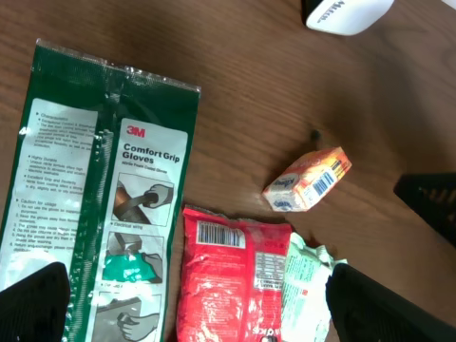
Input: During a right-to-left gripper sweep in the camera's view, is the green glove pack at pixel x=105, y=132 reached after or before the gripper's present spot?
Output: after
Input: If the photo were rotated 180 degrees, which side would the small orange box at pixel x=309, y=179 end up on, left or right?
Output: left
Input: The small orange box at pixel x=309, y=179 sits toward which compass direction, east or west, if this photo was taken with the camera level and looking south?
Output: west
